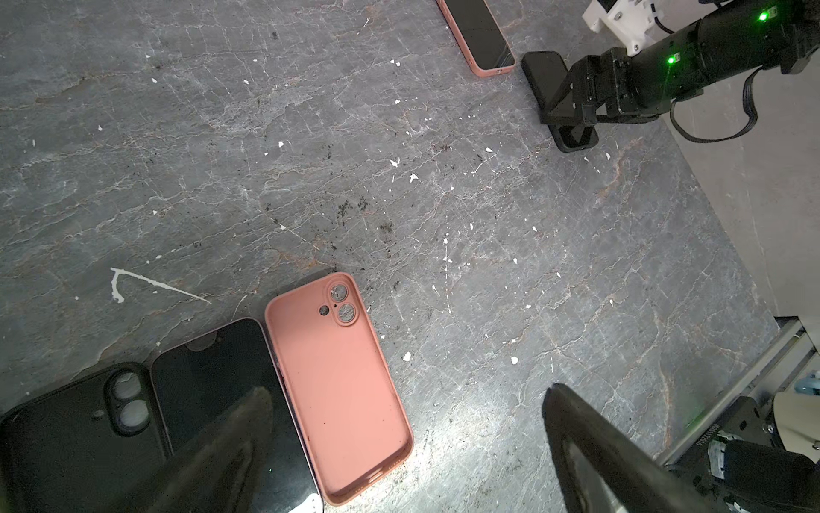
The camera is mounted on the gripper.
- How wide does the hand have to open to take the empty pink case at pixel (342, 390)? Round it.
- 8 cm.
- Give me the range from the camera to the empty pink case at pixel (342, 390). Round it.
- 23 cm.
